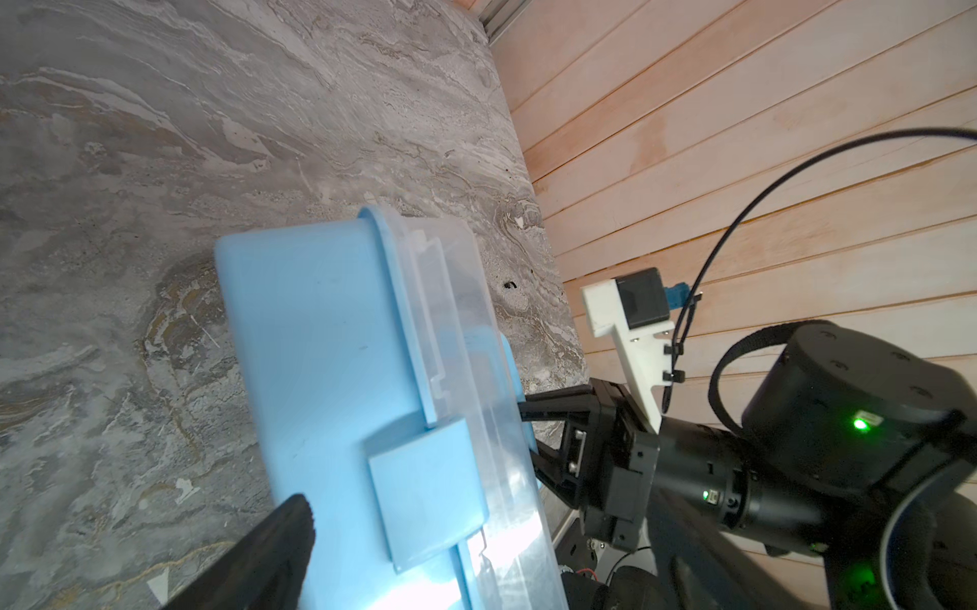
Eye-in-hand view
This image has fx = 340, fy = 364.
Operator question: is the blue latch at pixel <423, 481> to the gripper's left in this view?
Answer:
Yep.
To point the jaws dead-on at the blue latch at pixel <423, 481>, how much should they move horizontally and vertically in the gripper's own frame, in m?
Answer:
0.024 to the left, 0.048 down
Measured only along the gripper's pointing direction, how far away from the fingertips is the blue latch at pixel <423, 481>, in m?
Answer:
0.048
